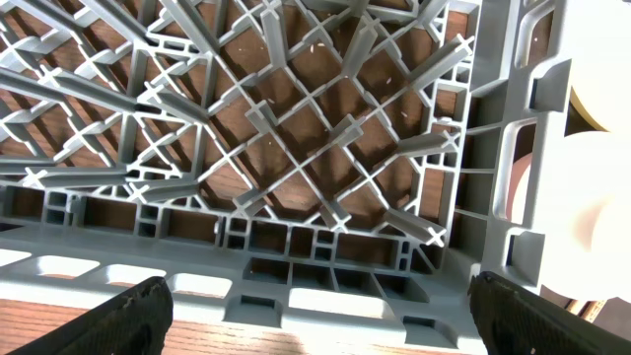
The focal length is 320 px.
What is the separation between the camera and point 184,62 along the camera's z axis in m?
0.239

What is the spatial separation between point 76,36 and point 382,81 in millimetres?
234

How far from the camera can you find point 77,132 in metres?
0.231

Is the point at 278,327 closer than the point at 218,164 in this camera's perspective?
Yes

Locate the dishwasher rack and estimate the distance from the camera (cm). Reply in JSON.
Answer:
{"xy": [295, 148], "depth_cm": 25.7}

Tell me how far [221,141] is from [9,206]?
0.167m

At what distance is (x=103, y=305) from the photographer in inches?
2.85

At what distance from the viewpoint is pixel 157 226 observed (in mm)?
243

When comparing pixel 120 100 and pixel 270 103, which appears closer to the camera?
pixel 120 100

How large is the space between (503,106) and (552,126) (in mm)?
50

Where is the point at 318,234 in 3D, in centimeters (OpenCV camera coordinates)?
(0.1, 4.4, 25.4)

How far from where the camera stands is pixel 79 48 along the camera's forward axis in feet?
0.760

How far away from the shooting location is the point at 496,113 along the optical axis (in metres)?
0.225

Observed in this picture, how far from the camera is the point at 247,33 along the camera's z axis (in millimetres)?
255

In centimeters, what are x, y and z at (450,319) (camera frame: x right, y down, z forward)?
(7.8, 8.4, 18.8)

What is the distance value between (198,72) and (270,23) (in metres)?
0.103

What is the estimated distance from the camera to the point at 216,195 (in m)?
0.256

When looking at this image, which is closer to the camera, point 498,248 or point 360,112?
point 498,248
